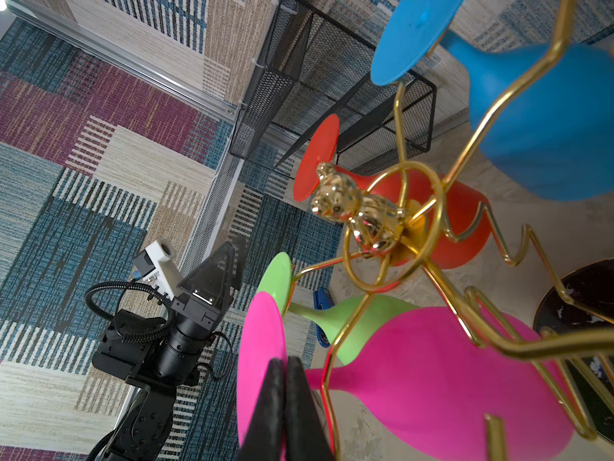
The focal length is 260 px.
Query: Looking at this photo, what's the depth of the surface at x=60, y=213 in centimetres?
Result: 54.5 cm
Query: Would you say the surface at x=287, y=211 or the surface at x=581, y=156 is farther from the camera?
Result: the surface at x=287, y=211
Query: How far away from the viewer does the surface at x=341, y=60 sit in centimetres?
Result: 51.0 cm
Query: I'd like the distance from the camera to the surface at x=533, y=156. Use centimetres.
Result: 18.2 cm
Query: From the camera, how far is the surface at x=110, y=272 in centimetres?
Result: 57.8 cm
Query: How far does the camera sit from the surface at x=142, y=402 in centimetres?
Result: 31.3 cm
Query: I want to know how far the surface at x=341, y=60 is from the surface at x=110, y=272. Use centimetres.
Result: 67.3 cm
